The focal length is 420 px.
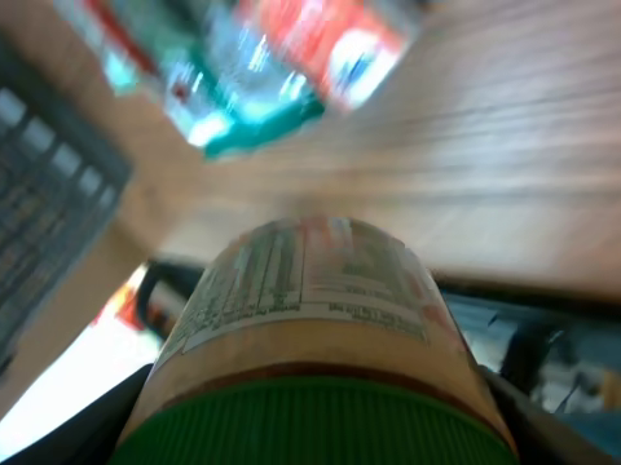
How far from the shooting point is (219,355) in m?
0.07

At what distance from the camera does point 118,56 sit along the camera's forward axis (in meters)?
0.24

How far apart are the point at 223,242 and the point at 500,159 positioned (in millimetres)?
435

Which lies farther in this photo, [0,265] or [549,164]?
[0,265]

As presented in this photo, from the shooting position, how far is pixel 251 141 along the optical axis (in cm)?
29.6

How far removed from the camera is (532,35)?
159mm

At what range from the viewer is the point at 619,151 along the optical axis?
176 mm

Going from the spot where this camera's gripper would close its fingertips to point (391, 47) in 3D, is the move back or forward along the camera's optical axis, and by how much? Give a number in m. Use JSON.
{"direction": "forward", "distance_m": 0.075}

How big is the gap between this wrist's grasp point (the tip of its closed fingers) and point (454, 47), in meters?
0.16

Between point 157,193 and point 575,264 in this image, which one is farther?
point 157,193

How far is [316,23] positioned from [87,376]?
2724mm

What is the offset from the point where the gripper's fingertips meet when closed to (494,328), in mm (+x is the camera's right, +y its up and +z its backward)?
(141, -40, -225)

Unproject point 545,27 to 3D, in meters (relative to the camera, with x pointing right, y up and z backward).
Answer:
(0.089, 0.077, -0.155)

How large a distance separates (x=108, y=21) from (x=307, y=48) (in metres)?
0.11

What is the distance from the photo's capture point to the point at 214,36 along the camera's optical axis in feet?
0.78

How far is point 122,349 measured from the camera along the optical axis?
2515mm

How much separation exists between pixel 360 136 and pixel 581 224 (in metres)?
0.13

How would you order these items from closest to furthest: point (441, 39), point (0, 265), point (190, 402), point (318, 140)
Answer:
point (190, 402), point (441, 39), point (318, 140), point (0, 265)

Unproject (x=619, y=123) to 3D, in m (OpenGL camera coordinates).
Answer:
(0.126, 0.045, -0.167)

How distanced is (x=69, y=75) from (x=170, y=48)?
0.24 metres

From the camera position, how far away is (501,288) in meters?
0.30

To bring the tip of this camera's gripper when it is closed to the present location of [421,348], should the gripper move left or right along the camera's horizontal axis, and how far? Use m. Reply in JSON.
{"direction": "right", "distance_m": 0.017}

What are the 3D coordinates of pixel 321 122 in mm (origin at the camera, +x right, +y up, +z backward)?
(7, 71, -269)

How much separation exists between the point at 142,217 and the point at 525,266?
0.61 m

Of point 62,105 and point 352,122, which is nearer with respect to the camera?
point 352,122

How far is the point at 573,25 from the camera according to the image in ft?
0.49

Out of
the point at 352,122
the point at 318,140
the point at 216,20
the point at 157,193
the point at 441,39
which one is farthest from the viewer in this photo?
the point at 157,193
